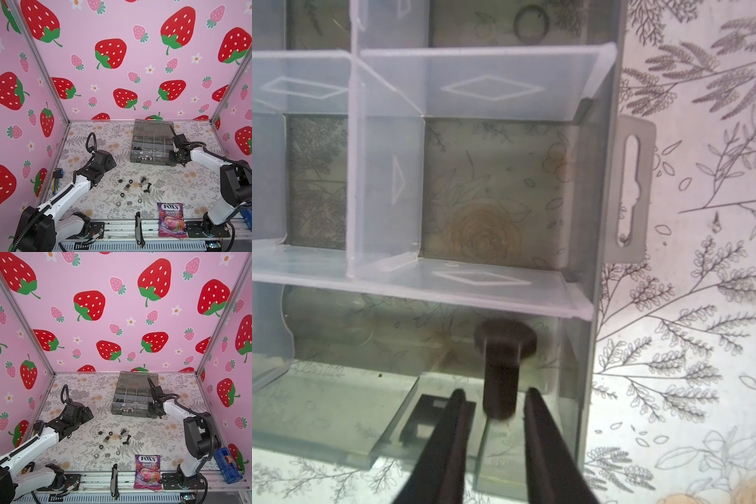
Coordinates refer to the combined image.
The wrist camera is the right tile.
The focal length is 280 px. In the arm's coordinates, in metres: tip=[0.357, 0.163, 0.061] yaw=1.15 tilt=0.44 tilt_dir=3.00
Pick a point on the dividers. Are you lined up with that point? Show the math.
Dividers: at (385, 174)
Where the gripper would land: (500, 369)
Gap right in the image ≈ -0.038 m
Gap up in the image ≈ 0.074 m
Image right, in the arm's axes = (cos(yaw), sin(yaw)) = (cos(1.15), sin(1.15)) = (0.408, 0.913)
Image up, in the arm's axes = (-sin(yaw), cos(yaw)) = (-0.913, 0.408)
Move = gap right × image right + gap up × image up = -0.038 × (0.408, 0.913) + 0.074 × (-0.913, 0.408) = (-0.083, -0.005) m
Goal = tip + move = (0.357, 0.163) + (-0.083, -0.005) = (0.274, 0.158) m
Length of the move = √((-0.083)² + (-0.005)²) = 0.083 m
Lined up (within 0.02 m)? 0.083 ≥ 0.02, so no
